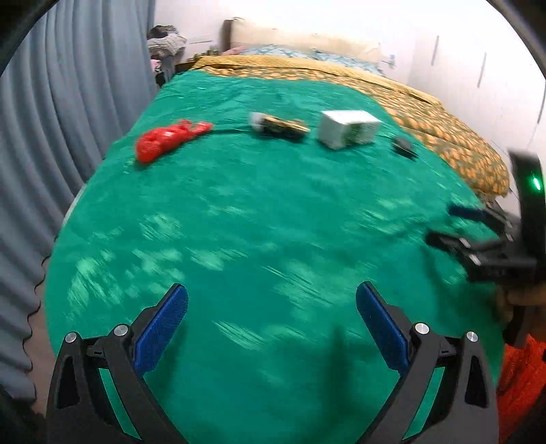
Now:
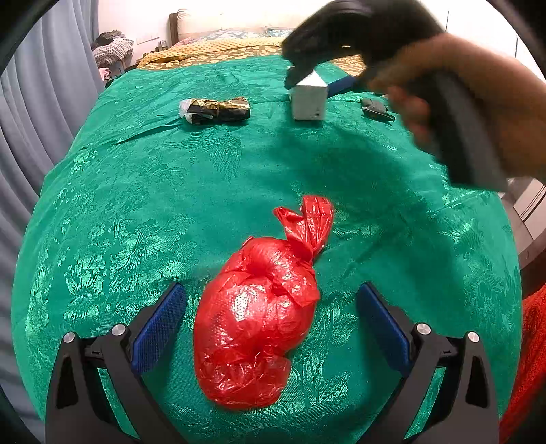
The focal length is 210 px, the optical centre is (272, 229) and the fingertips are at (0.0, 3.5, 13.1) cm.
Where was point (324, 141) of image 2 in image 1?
[359, 166]
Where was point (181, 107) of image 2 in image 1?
[251, 117]
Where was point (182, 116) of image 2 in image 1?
[250, 125]
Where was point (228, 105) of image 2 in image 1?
[292, 126]
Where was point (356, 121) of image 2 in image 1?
[386, 153]
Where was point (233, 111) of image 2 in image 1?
[295, 131]
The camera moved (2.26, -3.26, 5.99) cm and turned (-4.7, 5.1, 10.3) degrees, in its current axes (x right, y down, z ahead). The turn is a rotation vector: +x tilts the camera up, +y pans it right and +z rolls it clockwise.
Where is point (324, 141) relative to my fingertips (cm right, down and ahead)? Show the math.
Same point in image 1: (359, 166)
Lens distortion: small
With the camera's turn undone = (359, 166) rotated by (4.7, -5.1, -10.3) degrees = (326, 136)
Parallax in y = 136 − 141 = -5 px, too small to triangulate
Depth ≈ 20.4 cm
Right of the camera ≈ 5.4 cm
Down from the camera ≈ -9.3 cm
From the fingertips = (right, down, depth) − fingertips = (5.4, -9.3, 20.4) − (0.0, 3.5, 13.1) = (5.4, -12.8, 7.3) cm
If I closed now, would that point be between the fingertips? no
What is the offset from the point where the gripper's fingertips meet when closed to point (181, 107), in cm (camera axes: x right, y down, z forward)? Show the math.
Same point in image 1: (251, 117)
Lens distortion: too large to triangulate
Depth ≈ 20.2 cm
Right of the camera ≈ -10.9 cm
Down from the camera ≈ -14.6 cm
From the fingertips = (right, down, depth) − fingertips = (-10.9, -14.6, 20.2) − (0.0, 3.5, 13.1) = (-10.9, -18.1, 7.1) cm
If I closed now, would that point be between the fingertips? no
